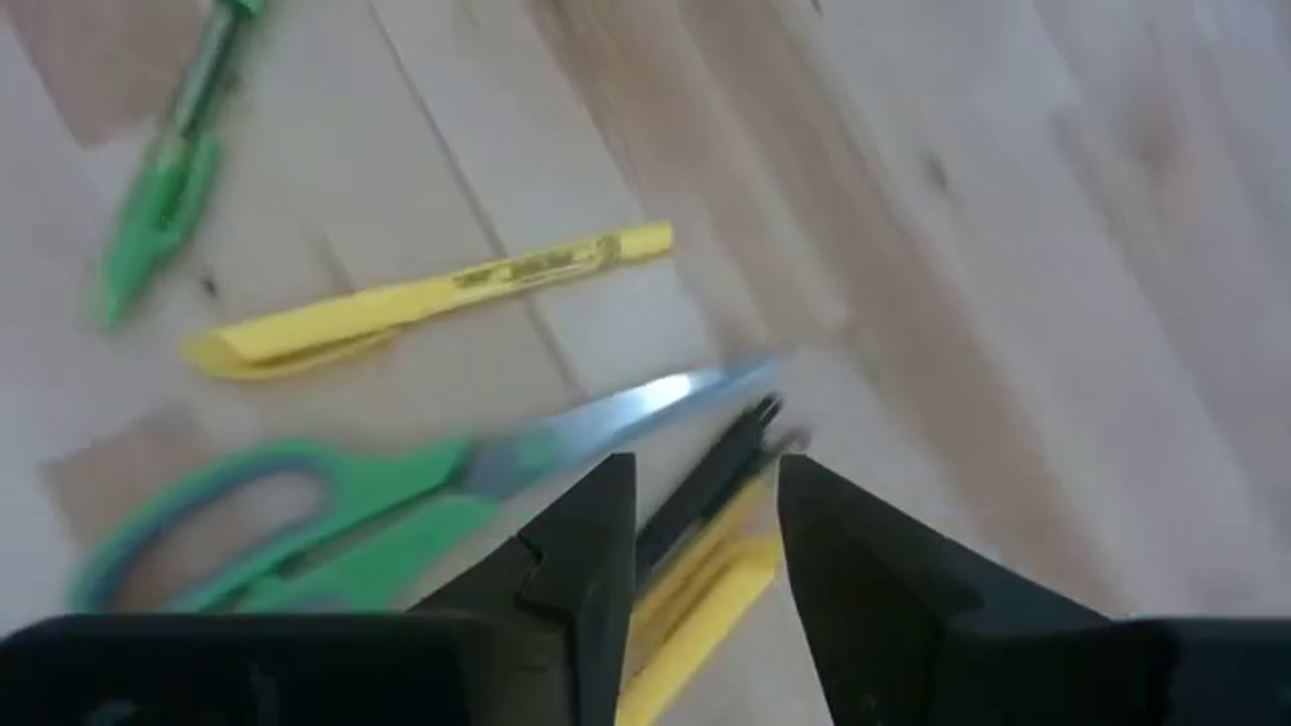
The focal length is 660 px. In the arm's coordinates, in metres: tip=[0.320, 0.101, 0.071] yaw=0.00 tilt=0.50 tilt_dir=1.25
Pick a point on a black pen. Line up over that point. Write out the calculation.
Black pen: pixel (711, 468)
Going straight down, the gripper lands at: (630, 462)
Gap right in the image ≈ 0.024 m
Gap up in the image ≈ -0.002 m
Image right, in the arm's axes = (cos(yaw), sin(yaw)) = (cos(0.00), sin(0.00)) = (1.000, 0.000)
Image up, in the arm's axes = (-sin(yaw), cos(yaw)) = (0.000, 1.000)
Move = gap right × image right + gap up × image up = 0.024 × (1.000, 0.000) + (-0.002) × (0.000, 1.000) = (0.024, -0.002) m
Goal = tip + move = (0.320, 0.101) + (0.024, -0.002) = (0.344, 0.099) m
Distance to move = √(0.024² + (-0.002)²) = 0.024 m
Lined up to begin with (within 0.02 m)? 0.024 ≥ 0.02, so no
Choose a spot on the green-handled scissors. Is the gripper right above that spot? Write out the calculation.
Green-handled scissors: pixel (305, 513)
Going straight down, the gripper lands at: (630, 462)
Gap right in the image ≈ -0.089 m
Gap up in the image ≈ -0.014 m
Image right, in the arm's axes = (cos(yaw), sin(yaw)) = (cos(0.00), sin(0.00)) = (1.000, 0.000)
Image up, in the arm's axes = (-sin(yaw), cos(yaw)) = (0.000, 1.000)
Move = gap right × image right + gap up × image up = -0.089 × (1.000, 0.000) + (-0.014) × (0.000, 1.000) = (-0.089, -0.014) m
Goal = tip + move = (0.320, 0.101) + (-0.089, -0.014) = (0.231, 0.087) m
Distance to move = √((-0.089)² + (-0.014)²) = 0.090 m
Lined up (within 0.02 m)? 0.090 ≥ 0.02, so no
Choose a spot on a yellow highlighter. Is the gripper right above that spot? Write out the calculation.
Yellow highlighter: pixel (426, 293)
Going straight down, the gripper lands at: (630, 462)
Gap right in the image ≈ -0.059 m
Gap up in the image ≈ 0.047 m
Image right, in the arm's axes = (cos(yaw), sin(yaw)) = (cos(0.00), sin(0.00)) = (1.000, 0.000)
Image up, in the arm's axes = (-sin(yaw), cos(yaw)) = (0.000, 1.000)
Move = gap right × image right + gap up × image up = -0.059 × (1.000, 0.000) + 0.047 × (0.000, 1.000) = (-0.059, 0.047) m
Goal = tip + move = (0.320, 0.101) + (-0.059, 0.047) = (0.261, 0.148) m
Distance to move = √((-0.059)² + 0.047²) = 0.075 m
Lined up (within 0.02 m)? 0.075 ≥ 0.02, so no
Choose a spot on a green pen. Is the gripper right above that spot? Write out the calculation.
Green pen: pixel (172, 170)
Going straight down, the gripper lands at: (630, 462)
Gap right in the image ≈ -0.127 m
Gap up in the image ≈ 0.078 m
Image right, in the arm's axes = (cos(yaw), sin(yaw)) = (cos(0.00), sin(0.00)) = (1.000, 0.000)
Image up, in the arm's axes = (-sin(yaw), cos(yaw)) = (0.000, 1.000)
Move = gap right × image right + gap up × image up = -0.127 × (1.000, 0.000) + 0.078 × (0.000, 1.000) = (-0.127, 0.078) m
Goal = tip + move = (0.320, 0.101) + (-0.127, 0.078) = (0.193, 0.179) m
Distance to move = √((-0.127)² + 0.078²) = 0.149 m
Lined up (within 0.02 m)? 0.149 ≥ 0.02, so no
